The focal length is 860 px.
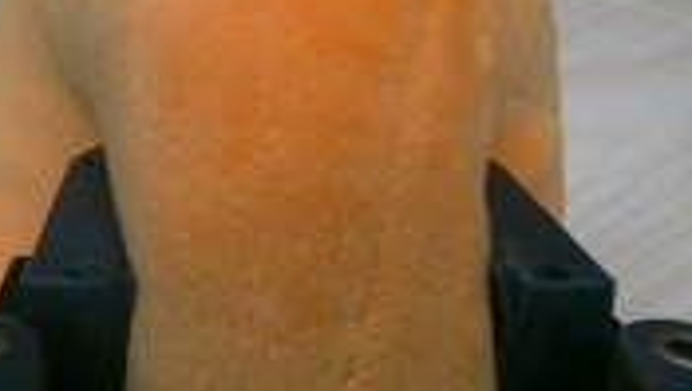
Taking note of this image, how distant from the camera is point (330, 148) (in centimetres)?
7.8

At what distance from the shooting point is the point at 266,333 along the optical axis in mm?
74

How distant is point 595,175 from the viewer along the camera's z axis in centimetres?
21.0

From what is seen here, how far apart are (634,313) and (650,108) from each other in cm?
5.3

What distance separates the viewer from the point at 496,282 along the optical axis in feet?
0.276

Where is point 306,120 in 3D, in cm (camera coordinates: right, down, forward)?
(-0.4, -0.7, 7.7)

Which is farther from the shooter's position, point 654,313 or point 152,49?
point 654,313

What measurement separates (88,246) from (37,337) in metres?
0.012

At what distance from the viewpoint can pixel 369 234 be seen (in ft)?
0.254

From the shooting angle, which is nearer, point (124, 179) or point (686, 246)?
point (124, 179)

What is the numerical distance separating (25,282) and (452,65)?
0.045m

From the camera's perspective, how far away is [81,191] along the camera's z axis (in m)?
0.090

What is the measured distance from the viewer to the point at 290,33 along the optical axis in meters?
0.079

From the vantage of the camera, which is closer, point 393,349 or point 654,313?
point 393,349

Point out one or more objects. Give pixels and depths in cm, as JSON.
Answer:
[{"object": "orange plush toy", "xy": [298, 187], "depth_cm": 7.6}]

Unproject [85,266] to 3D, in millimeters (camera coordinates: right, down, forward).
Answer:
(-24, 7, 77)

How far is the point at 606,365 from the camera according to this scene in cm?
8.3
